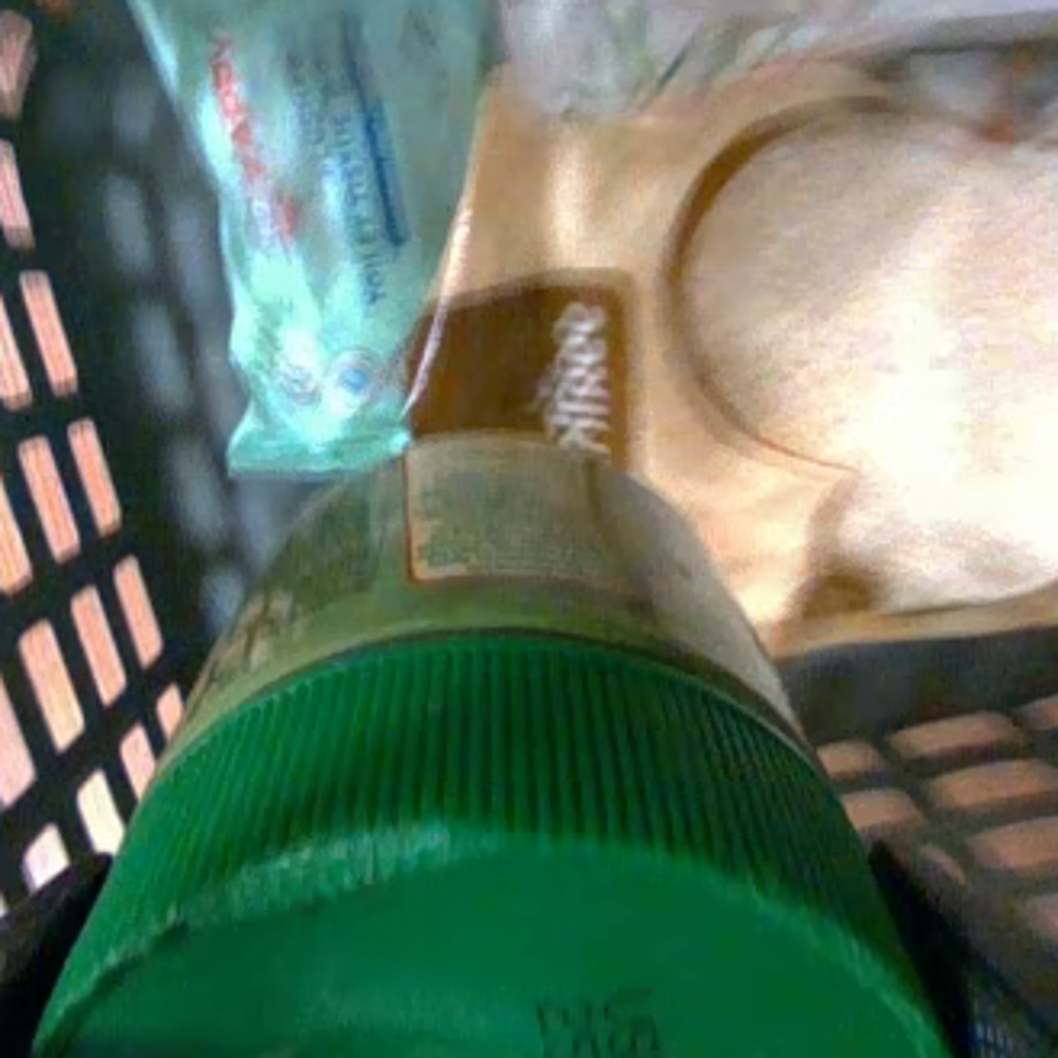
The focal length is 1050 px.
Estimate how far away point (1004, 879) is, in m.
0.219
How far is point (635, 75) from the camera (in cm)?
20.2
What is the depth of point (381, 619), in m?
0.084
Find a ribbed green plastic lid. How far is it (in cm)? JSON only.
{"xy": [493, 892], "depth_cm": 6.4}
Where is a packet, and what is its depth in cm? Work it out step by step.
Pixel: (902, 297)
Edges: (854, 71), (892, 636)
Size in the image = sqrt((892 - 854)^2 + (636 - 71)^2) = 566 px
Physical size ≈ 13.5 cm
Distance from the camera = focal length * physical size / size in the image = 1050 * 13.5 / 566 = 25.0 cm
